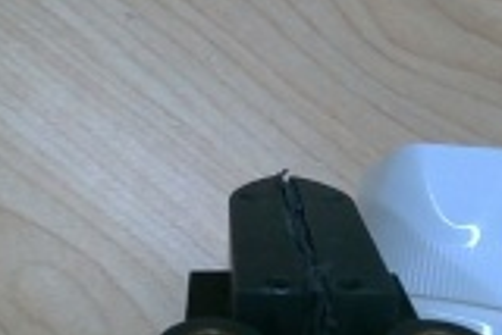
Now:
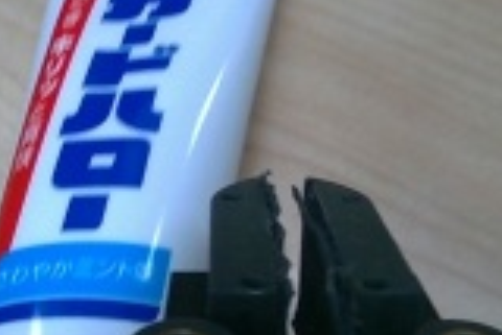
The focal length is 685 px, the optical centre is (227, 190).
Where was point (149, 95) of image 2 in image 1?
out of view
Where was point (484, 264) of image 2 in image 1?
out of view
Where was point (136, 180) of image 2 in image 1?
out of view
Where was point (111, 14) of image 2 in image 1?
out of view
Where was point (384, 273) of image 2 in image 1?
on the gripper
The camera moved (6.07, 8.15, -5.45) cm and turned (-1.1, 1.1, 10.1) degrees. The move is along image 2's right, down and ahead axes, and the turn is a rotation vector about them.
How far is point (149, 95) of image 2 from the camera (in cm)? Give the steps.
In image 1: out of view, so can't triangulate
Depth: about 14.1 cm
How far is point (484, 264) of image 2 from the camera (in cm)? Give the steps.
In image 1: out of view, so can't triangulate
Depth: about 14.5 cm
